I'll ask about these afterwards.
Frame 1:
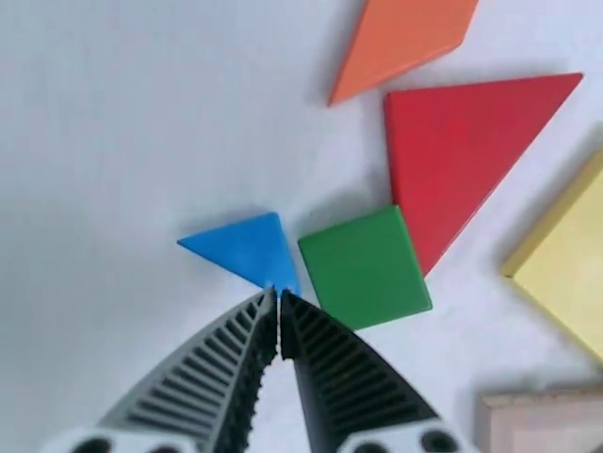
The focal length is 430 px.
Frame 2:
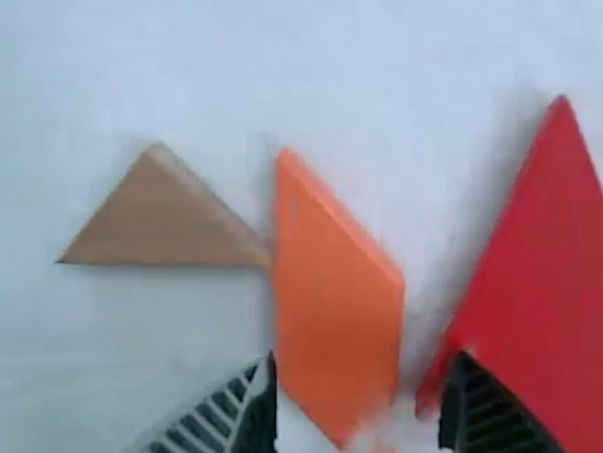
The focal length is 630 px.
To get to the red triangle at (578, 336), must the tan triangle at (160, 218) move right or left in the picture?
right
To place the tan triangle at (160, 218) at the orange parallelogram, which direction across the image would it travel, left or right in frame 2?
right
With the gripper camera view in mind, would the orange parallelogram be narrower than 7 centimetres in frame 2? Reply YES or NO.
YES
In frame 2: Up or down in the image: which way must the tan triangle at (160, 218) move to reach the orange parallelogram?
down
